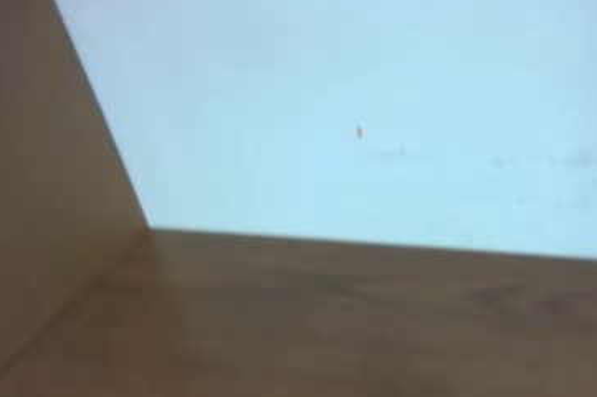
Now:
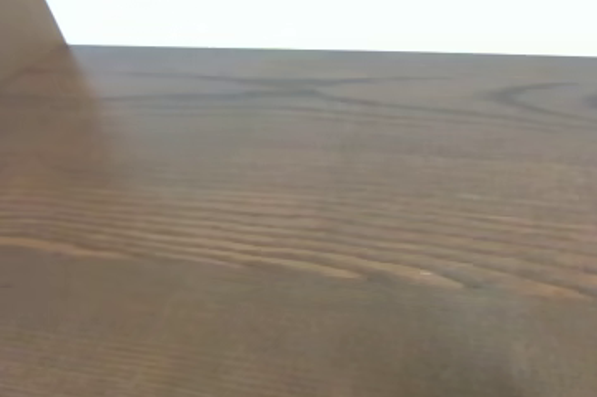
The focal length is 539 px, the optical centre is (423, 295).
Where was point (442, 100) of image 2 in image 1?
[438, 300]
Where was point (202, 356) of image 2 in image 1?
out of view
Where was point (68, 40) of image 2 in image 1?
[149, 223]
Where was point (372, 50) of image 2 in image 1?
[385, 245]
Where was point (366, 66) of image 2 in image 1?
[381, 262]
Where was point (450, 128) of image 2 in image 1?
[444, 328]
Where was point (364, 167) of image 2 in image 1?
[383, 365]
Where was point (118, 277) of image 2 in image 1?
out of view
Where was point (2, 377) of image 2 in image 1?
out of view
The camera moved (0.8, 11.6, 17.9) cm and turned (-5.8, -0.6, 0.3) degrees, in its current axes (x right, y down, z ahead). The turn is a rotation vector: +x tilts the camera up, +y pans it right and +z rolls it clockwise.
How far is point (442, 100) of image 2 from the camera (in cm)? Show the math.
Same point in image 1: (438, 300)
Lens distortion: small
Corrected for the turn = (438, 300) rotated by (5.8, 0.6, -0.3) degrees = (444, 245)
Shift in y = 245 − 100 = 145 px
Pixels from centre = 245 − 295 = -50 px
Depth = (focal length × move down − pixels from centre × move ahead) / shift = (539 × 11.6 − (-50) × 17.9) / 145 = (6252.4 − (-895)) / 145 = 7147.4 / 145 = 49.3 cm
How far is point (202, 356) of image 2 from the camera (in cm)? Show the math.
Same point in image 1: out of view, so can't triangulate
Depth by eye ≈ 29.1 cm
